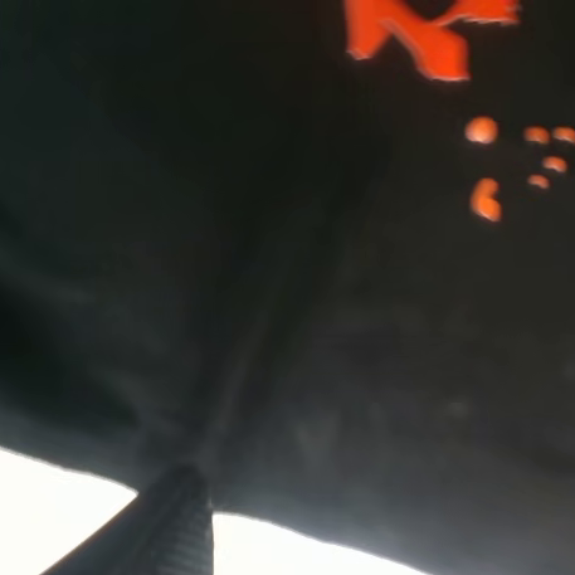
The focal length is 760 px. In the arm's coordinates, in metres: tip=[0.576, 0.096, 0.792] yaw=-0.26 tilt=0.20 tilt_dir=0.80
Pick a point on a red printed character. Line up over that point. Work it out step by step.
Red printed character: at (418, 32)
Going straight down, the gripper lands at: (386, 374)
Offset right in the image ≈ 0.007 m
Offset up in the image ≈ 0.077 m
Image right, in the arm's axes = (cos(yaw), sin(yaw)) = (cos(-0.26), sin(-0.26)) = (0.966, -0.257)
Image up, in the arm's axes = (-sin(yaw), cos(yaw)) = (0.257, 0.966)
Move = offset right · image right + offset up · image up = 0.007 · (0.966, -0.257) + 0.077 · (0.257, 0.966) = (0.027, 0.073) m
New position = tip + move = (0.576, 0.096) + (0.027, 0.073) = (0.603, 0.169) m
Length of the move = √(0.027² + 0.073²) = 0.078 m
Lined up already (within 0.02 m)? 0.078 ≥ 0.02, so no
